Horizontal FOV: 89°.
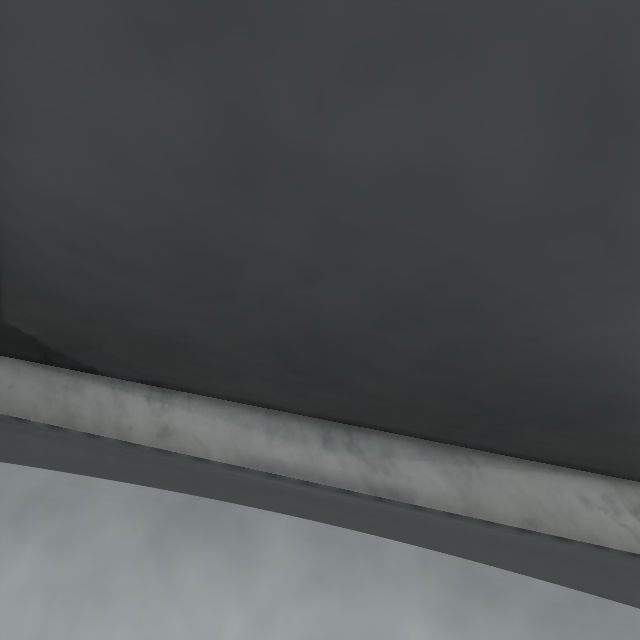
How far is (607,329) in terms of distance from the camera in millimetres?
168

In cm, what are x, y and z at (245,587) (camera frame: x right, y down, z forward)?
(-10.7, 38.4, 46.8)

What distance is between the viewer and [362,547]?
0.486 m

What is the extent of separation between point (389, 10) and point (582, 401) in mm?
304

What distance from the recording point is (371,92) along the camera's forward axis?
0.091 meters

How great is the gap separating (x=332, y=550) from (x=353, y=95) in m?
0.565

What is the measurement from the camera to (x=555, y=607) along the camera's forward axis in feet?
1.474

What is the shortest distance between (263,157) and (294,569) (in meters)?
0.555

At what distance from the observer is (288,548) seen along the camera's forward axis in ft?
1.599

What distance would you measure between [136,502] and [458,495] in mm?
511

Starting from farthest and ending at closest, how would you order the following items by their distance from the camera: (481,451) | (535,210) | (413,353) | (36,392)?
1. (36,392)
2. (481,451)
3. (413,353)
4. (535,210)

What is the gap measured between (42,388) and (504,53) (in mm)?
797

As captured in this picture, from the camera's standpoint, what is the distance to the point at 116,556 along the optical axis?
0.488 metres

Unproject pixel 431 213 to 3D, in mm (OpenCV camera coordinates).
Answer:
(42, -41, 124)

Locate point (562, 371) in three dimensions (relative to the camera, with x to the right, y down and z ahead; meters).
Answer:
(0.165, 0.035, 0.222)

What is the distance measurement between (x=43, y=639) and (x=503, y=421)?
2.210 feet

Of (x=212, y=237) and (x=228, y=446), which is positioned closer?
(x=212, y=237)

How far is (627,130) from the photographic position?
87mm

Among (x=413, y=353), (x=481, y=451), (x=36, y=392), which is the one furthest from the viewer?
(x=36, y=392)

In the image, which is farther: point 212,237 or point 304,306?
point 304,306

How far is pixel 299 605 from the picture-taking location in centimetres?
45.7

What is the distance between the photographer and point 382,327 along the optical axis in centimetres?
21.6

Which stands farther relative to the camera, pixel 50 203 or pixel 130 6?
pixel 50 203
